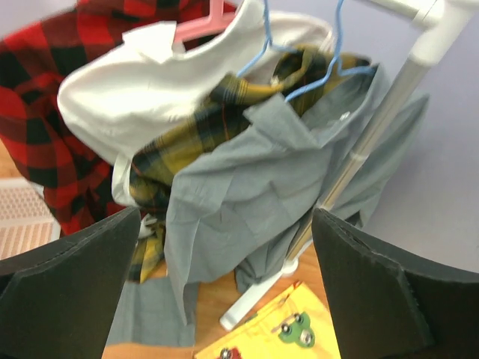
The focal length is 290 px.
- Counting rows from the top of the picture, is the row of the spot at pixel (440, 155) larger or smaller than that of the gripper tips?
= smaller
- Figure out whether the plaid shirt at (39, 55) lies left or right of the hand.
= left
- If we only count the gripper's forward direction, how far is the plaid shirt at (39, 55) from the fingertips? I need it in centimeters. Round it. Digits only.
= 24
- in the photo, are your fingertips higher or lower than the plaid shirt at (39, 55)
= lower
